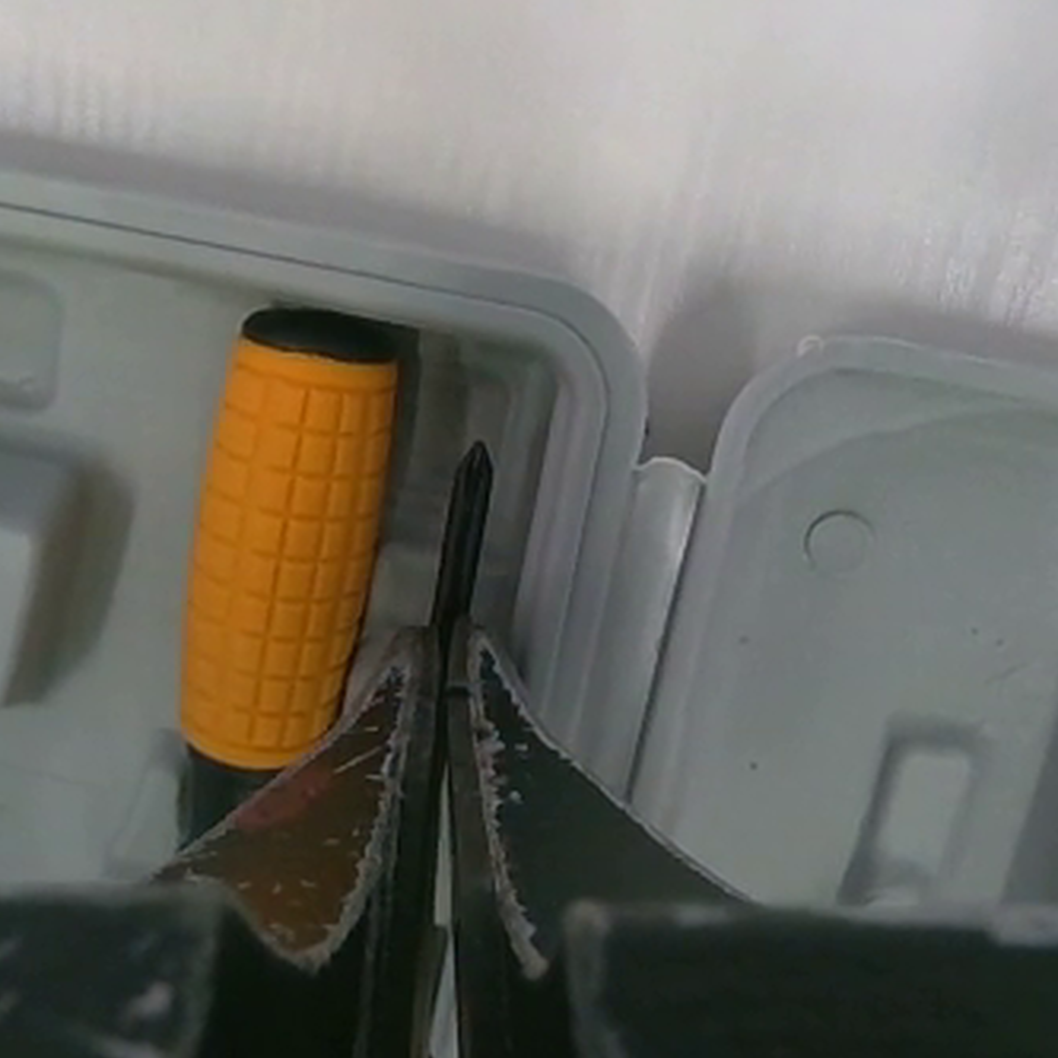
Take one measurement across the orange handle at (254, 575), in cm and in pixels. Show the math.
True size ≈ 2.3 cm
Edge pixels: (187, 564), (366, 595)
Size in the image = sqrt((366 - 187)^2 + (595 - 564)^2) = 182 px
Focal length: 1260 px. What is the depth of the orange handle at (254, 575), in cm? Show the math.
Distance from the camera = focal length * true size / size in the image = 1260 * 2.3 / 182 = 15.9 cm
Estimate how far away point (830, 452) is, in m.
0.160
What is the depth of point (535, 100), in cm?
15.8
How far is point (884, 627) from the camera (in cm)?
16.1
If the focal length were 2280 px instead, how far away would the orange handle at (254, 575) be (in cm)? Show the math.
Distance from the camera = focal length * true size / size in the image = 2280 * 2.3 / 182 = 28.8 cm
